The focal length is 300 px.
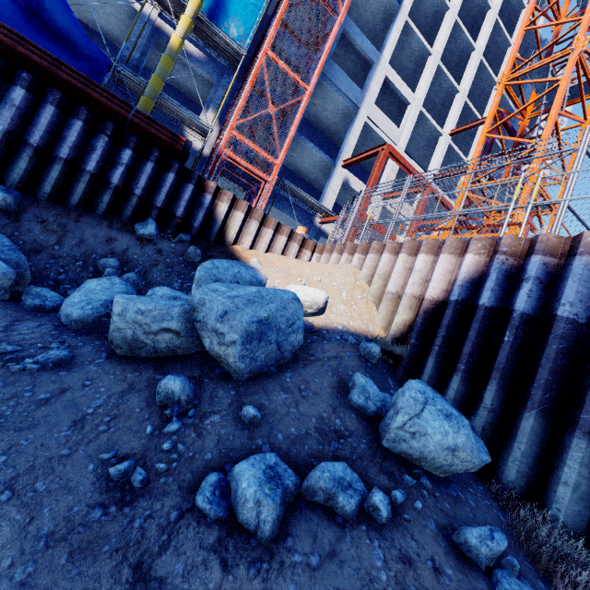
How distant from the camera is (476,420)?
420cm

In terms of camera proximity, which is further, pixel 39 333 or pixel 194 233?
pixel 194 233

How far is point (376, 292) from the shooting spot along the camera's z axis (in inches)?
268

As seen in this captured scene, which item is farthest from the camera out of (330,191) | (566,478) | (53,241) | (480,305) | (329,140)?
(329,140)

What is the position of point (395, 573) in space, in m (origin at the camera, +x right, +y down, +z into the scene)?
(0.69, 1.93, 2.04)

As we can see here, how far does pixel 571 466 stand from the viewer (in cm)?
330

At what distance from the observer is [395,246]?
22.6 feet

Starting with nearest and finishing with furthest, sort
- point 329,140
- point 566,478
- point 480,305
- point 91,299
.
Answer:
point 566,478 < point 91,299 < point 480,305 < point 329,140

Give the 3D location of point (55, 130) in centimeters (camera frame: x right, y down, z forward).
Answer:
(-509, -350, 628)

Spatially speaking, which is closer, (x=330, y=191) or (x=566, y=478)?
(x=566, y=478)

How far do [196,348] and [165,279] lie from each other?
2928 millimetres

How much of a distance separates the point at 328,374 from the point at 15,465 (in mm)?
3107

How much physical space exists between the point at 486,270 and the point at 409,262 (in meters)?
1.62

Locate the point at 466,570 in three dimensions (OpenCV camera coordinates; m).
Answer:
(1.26, 2.01, 2.16)

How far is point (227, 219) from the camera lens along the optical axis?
8.27 meters

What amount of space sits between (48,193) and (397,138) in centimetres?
2162

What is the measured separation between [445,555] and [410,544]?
26 cm

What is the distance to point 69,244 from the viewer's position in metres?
5.95

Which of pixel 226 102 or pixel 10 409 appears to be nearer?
pixel 10 409

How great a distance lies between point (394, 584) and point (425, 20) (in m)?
33.9

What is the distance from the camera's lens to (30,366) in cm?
304

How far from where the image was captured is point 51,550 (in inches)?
71.0

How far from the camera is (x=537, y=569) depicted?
101 inches
